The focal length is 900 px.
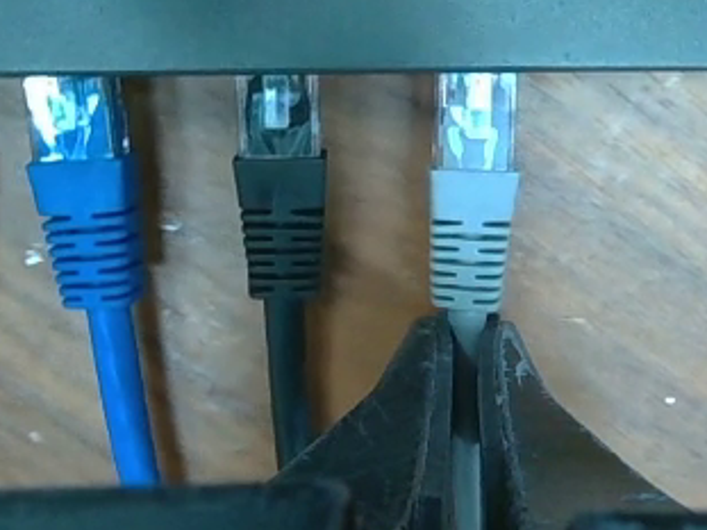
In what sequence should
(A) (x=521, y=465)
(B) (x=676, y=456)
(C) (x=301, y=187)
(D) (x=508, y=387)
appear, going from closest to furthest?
(A) (x=521, y=465) < (D) (x=508, y=387) < (C) (x=301, y=187) < (B) (x=676, y=456)

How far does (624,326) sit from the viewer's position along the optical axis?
152 millimetres

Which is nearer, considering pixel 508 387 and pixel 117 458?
pixel 508 387

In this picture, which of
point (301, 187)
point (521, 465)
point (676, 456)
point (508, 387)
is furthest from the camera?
point (676, 456)

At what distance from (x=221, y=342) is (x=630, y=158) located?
0.07 metres

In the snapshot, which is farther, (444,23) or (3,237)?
(3,237)

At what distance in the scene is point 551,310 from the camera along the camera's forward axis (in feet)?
0.50

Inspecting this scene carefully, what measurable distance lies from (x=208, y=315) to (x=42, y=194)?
0.03 metres

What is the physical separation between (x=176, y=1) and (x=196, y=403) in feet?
0.23

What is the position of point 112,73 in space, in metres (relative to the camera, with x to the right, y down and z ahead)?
(-0.031, -0.025, 0.120)

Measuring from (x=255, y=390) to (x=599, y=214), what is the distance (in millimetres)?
65

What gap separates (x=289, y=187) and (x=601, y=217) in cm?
5.3

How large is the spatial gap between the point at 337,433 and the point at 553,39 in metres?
0.06

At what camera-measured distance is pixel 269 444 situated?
0.16 metres

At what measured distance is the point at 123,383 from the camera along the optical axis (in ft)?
0.47

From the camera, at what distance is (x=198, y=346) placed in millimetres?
153

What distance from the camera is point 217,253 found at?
150 millimetres

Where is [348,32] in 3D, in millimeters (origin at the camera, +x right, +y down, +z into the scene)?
(0, -30, 118)

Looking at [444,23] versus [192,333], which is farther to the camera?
[192,333]

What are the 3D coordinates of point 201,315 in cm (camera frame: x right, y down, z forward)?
(-2.5, 0.8, 15.2)

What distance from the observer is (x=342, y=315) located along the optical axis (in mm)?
152

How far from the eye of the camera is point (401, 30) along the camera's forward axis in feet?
0.39

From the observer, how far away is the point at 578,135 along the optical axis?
14.5 centimetres
